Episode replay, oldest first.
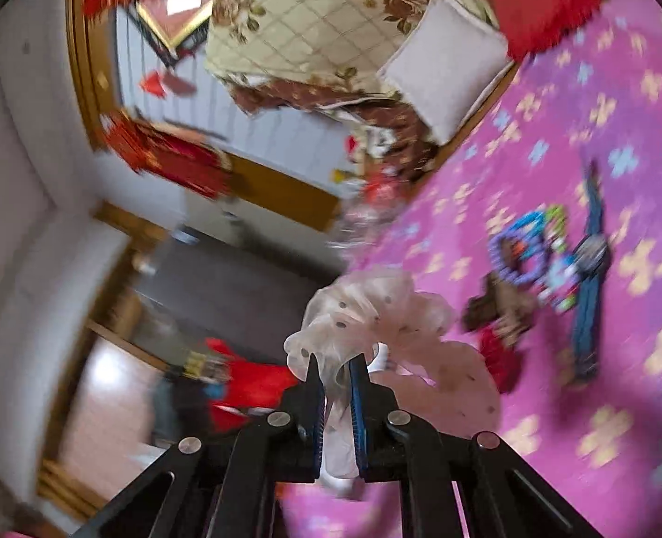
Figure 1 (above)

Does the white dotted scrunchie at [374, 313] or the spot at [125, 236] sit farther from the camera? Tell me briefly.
Looks like the spot at [125, 236].
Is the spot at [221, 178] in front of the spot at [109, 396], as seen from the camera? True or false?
True
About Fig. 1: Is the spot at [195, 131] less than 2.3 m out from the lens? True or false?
True
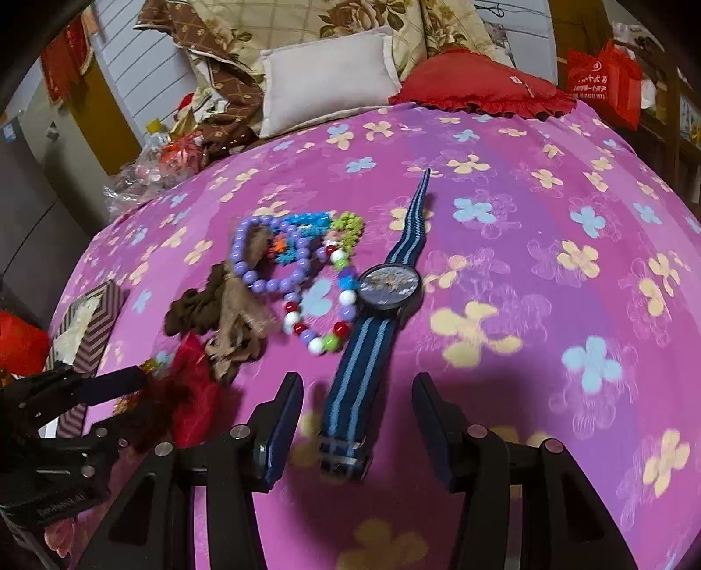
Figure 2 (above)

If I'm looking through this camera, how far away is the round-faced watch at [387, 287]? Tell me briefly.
Estimated at 0.15 m.
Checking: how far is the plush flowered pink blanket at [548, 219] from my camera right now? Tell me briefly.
Looks like 0.17 m.
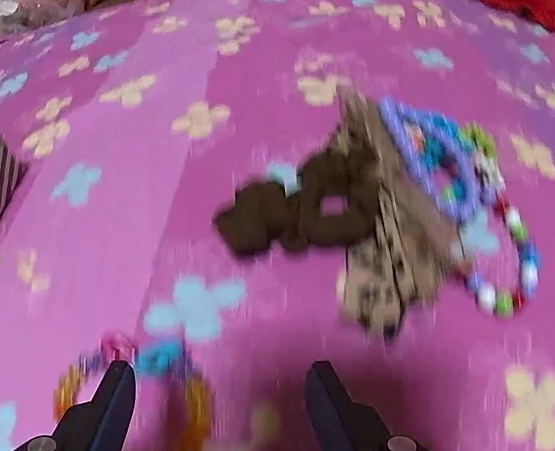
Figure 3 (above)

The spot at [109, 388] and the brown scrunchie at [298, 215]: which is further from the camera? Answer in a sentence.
That's the brown scrunchie at [298, 215].
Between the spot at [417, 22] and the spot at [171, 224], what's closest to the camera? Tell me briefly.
Looks like the spot at [171, 224].
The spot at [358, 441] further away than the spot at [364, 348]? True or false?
False
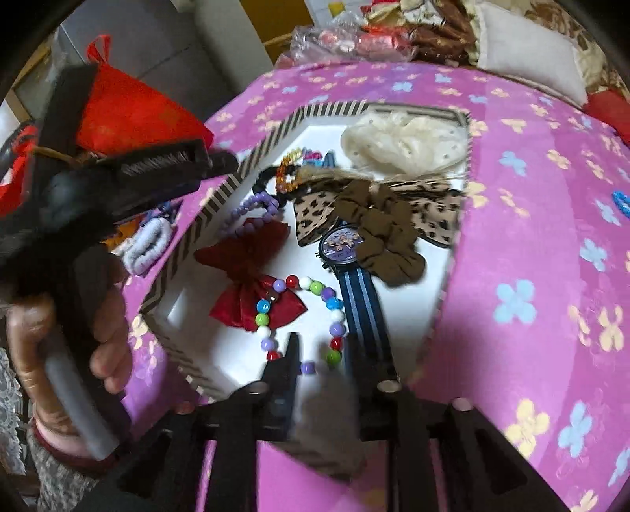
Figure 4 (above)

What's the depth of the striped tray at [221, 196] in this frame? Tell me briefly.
Estimated at 0.24 m.
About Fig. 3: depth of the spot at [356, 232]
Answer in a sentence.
It's roughly 0.17 m from the lens.
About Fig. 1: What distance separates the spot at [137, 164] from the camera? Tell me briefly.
1.66 m from the camera.
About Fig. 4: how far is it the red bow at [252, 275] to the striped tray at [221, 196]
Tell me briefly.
About 0.11 m.
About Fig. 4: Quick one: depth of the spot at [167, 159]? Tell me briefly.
Estimated at 0.09 m.
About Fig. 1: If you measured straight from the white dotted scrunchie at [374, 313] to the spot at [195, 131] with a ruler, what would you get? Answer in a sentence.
It's about 1.70 m.
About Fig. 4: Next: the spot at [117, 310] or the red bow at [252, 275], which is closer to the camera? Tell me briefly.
The spot at [117, 310], by the look of it.
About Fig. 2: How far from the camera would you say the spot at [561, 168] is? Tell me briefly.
Around 0.21 m.
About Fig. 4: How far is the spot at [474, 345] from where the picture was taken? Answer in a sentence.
It's about 0.13 m away.
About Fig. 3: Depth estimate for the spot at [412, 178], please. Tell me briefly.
Roughly 0.17 m.
